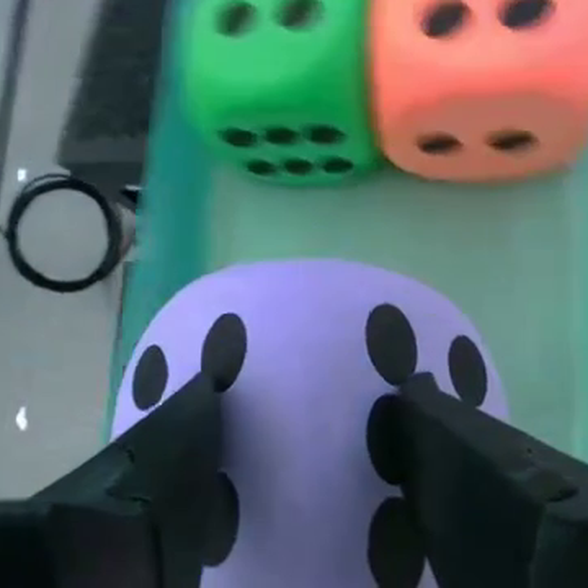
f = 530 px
lateral delta fingertips to the teal tray seen at (580, 294)
4.7 inches to the right
How far ahead of the fingertips, in the direction they point, is the teal tray seen at (580, 294)?
approximately 4.1 inches
Does the hand have to go higher or lower in its camera image to point at the purple die seen at (301, 353)?
up
